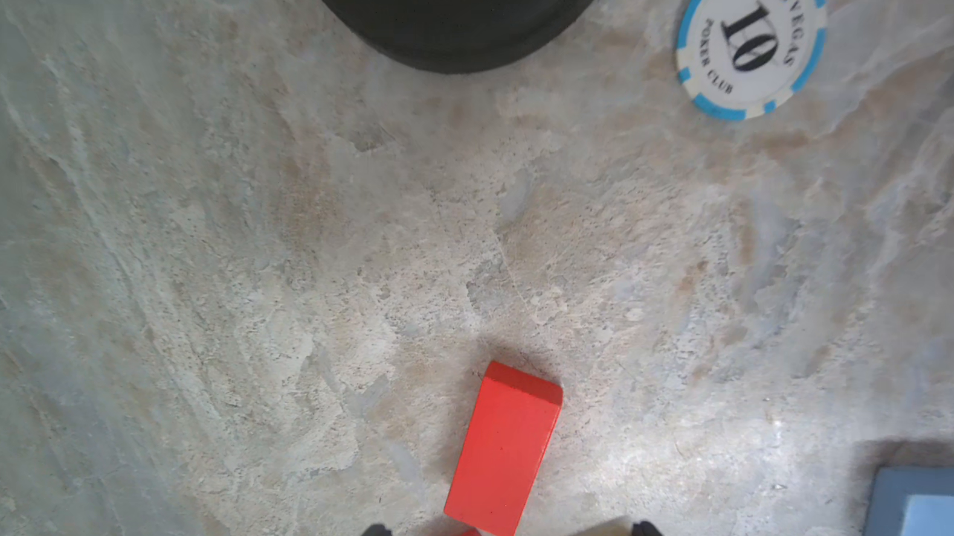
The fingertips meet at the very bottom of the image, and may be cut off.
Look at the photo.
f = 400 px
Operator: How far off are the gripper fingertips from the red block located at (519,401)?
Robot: About 1.9 inches.
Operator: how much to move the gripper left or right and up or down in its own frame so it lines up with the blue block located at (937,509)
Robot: Right by 5.4 inches, then down by 1.0 inches.
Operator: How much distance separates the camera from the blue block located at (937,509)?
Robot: About 5.1 inches.
